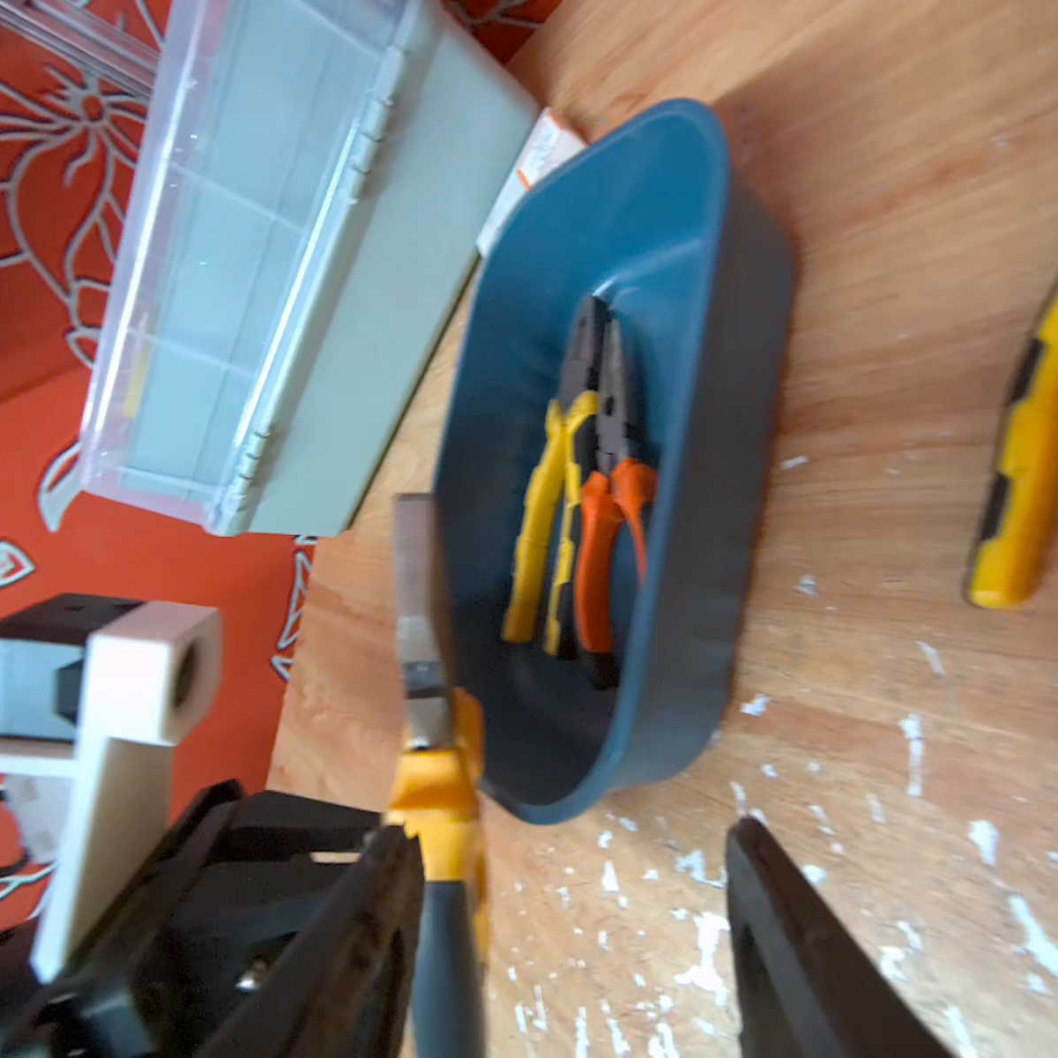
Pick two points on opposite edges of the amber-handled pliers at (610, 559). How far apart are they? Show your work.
Physical span: about 14.2 cm
Edges: (595, 687), (633, 370)
Span in pixels = sqrt((633 - 595)^2 + (687 - 370)^2) = 319 px
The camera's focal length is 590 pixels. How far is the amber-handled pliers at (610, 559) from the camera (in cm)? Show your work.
Depth = focal length * physical span / span in pixels = 590 * 14.2 / 319 = 26.3 cm
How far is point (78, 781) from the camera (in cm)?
15.4
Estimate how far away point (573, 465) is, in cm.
30.0
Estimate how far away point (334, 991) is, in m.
0.064
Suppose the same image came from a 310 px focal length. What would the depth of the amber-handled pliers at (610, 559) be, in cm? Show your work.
Depth = focal length * physical span / span in pixels = 310 * 14.2 / 319 = 13.8 cm
